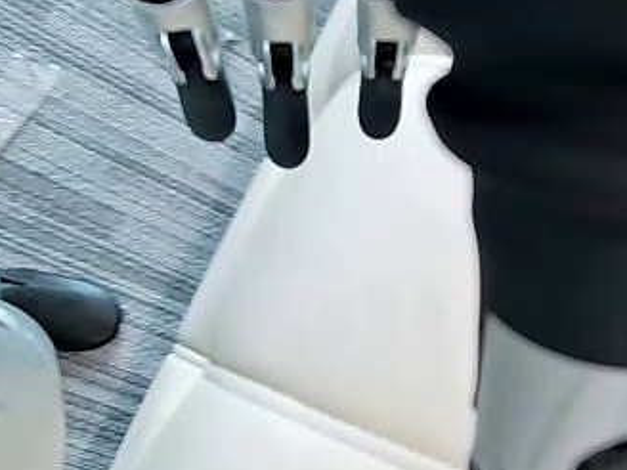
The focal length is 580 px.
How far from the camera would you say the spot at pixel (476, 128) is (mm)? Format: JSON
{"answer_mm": 64}
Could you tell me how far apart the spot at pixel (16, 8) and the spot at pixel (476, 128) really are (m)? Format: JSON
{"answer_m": 0.661}
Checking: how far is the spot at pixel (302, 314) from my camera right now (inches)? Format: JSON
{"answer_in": 13.1}
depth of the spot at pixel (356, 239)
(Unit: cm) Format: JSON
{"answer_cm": 33.5}
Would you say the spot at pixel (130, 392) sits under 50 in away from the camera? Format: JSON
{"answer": true}
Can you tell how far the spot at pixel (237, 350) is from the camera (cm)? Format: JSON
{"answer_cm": 34.7}
